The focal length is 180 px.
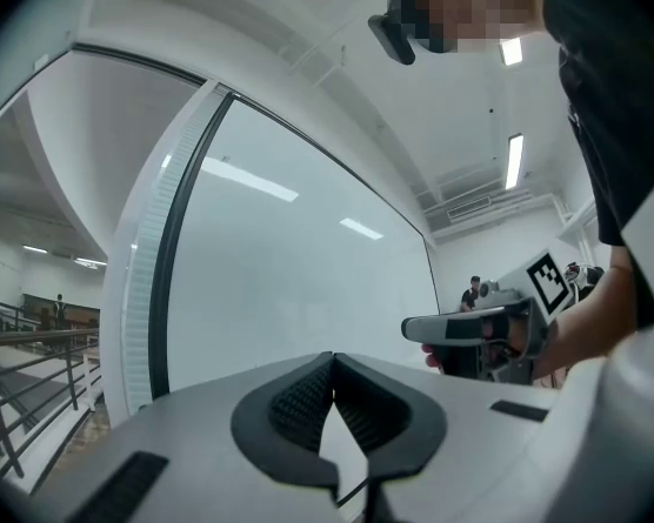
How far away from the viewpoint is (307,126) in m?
1.092

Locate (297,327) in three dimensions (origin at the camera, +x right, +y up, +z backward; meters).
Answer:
(-0.051, -0.112, -0.288)

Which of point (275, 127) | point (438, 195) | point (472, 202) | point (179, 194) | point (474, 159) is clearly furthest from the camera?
point (438, 195)

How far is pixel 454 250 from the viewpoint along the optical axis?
3.495 meters

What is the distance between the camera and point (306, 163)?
41.9 cm

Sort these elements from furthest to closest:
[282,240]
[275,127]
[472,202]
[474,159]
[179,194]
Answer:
1. [472,202]
2. [474,159]
3. [275,127]
4. [282,240]
5. [179,194]

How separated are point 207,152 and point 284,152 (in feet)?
0.587

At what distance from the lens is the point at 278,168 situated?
348 millimetres

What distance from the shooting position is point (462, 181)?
2.710 meters

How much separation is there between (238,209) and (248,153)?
0.134m

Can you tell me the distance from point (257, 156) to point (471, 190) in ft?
12.599

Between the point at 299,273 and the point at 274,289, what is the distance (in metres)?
0.060

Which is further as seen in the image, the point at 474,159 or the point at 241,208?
the point at 474,159

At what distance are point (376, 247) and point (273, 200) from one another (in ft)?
1.197

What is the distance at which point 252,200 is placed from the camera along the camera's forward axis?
288 mm

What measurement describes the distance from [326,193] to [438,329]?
1.307ft

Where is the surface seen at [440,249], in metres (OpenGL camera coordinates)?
(2.665, 0.287, -3.737)

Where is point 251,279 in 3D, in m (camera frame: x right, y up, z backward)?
(-0.114, -0.026, -0.255)

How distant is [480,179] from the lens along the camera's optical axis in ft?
8.429

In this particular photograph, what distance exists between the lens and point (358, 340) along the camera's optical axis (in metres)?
0.387

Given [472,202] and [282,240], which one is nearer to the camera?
[282,240]

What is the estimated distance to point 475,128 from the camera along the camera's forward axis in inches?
67.56

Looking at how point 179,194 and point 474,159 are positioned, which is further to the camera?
point 474,159
